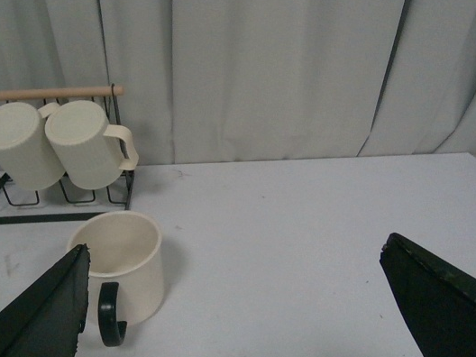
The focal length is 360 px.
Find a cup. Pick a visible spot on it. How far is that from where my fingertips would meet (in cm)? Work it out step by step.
Where the fingertips would meet: at (220, 246), depth ~ 10.0 cm
Cup: at (123, 240), depth ~ 41.3 cm
Forward = object depth - fingertip depth = 41.3 - 10.0 = 31.3 cm
Right of the fingertips ~ -8.8 cm
Down from the fingertips ~ 6.3 cm
Distance = sqrt(forward**2 + right**2 + down**2) = sqrt(31.3**2 + (-8.8)**2 + 6.3**2) = 33.1 cm
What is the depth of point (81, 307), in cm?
9.2
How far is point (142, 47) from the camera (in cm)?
51.3
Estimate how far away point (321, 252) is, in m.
0.460
